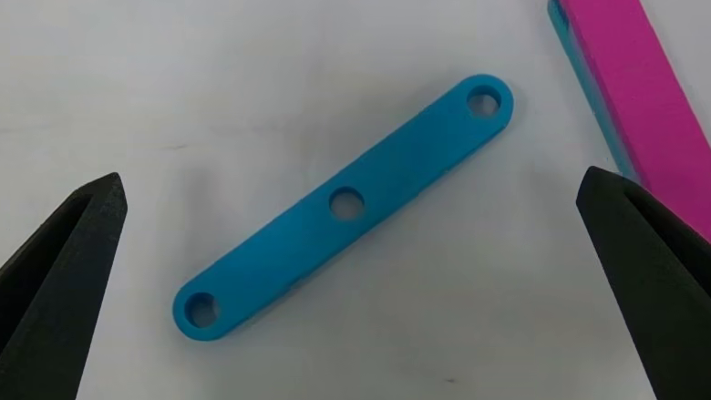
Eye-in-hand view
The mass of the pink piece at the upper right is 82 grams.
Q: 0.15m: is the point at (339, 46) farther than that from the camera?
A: Yes
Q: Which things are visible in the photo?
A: Two blue strips, a pink strip, black gripper fingers and a pale surface
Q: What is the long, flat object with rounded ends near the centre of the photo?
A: A blue strip with holes
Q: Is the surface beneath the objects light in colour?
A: Yes, it is.
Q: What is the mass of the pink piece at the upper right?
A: The mass of the pink piece is 82 grams.
